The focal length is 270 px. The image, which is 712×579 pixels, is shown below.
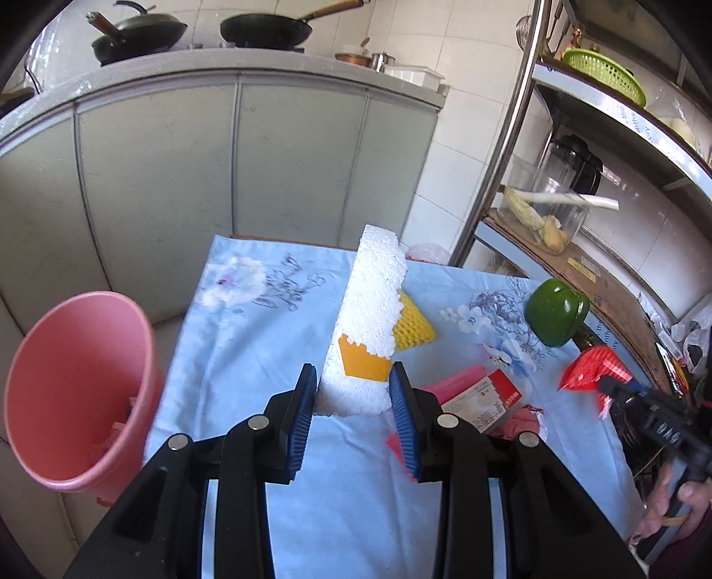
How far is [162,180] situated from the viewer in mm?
475

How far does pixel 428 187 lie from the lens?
1.051 meters

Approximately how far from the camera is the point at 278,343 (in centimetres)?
24.0

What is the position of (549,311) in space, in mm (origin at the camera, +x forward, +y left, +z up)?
(299, -258, -11)

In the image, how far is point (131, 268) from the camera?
54.1 centimetres

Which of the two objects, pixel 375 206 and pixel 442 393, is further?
pixel 375 206

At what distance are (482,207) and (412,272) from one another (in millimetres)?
309

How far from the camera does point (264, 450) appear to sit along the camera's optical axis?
70mm

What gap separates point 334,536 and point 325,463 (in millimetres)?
57

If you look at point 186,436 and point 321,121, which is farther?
point 321,121

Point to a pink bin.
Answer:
[76, 392]

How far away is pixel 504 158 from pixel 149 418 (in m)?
0.669

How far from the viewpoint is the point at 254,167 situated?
0.619 metres

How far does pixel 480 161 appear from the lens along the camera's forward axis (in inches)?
32.77

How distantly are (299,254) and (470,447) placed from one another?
30.2cm

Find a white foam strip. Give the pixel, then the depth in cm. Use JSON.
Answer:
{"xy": [370, 321], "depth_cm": 12.0}

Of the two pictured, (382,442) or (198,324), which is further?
(198,324)

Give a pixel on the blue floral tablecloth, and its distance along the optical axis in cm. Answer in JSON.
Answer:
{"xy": [249, 339], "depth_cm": 23.4}

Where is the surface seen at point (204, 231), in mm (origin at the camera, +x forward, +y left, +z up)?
(642, 400, 189)

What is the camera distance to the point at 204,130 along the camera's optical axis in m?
0.467
